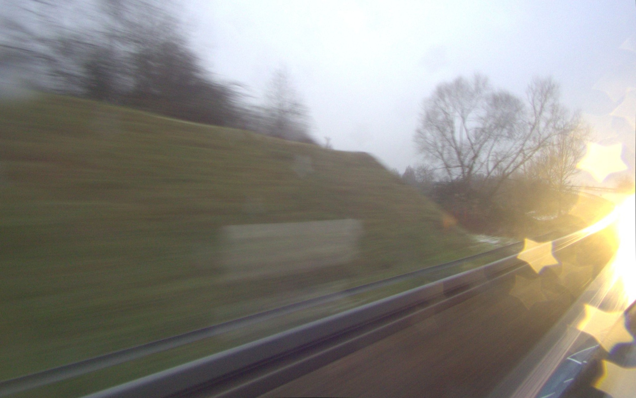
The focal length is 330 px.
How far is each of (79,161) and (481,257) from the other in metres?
11.1

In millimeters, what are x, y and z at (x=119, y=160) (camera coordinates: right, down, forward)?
(-3632, -630, 6145)

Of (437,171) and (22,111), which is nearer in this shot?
(22,111)

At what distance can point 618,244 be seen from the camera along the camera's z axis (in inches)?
408

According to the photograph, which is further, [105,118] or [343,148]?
[343,148]

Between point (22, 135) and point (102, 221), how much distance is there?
2303 mm

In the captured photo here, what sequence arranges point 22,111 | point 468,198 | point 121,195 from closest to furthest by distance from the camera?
point 121,195, point 22,111, point 468,198

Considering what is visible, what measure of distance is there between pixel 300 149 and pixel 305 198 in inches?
107

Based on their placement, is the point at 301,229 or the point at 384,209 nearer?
the point at 301,229

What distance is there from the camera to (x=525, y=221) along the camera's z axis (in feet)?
96.5

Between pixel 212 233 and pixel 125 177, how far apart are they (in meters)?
1.82

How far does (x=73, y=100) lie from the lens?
690cm

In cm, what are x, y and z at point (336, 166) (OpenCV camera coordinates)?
(75, -89, 1076)

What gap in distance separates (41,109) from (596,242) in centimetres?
1560

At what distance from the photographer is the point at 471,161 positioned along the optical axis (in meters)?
32.1

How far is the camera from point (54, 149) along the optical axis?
5620mm

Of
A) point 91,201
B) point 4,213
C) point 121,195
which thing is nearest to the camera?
point 4,213

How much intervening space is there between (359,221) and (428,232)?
320cm

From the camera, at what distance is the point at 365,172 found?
1185cm

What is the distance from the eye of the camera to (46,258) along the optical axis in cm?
409

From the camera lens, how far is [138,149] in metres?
6.64

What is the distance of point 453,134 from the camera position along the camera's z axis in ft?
95.5

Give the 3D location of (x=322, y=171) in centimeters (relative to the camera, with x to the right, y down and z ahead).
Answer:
(26, -67, 991)
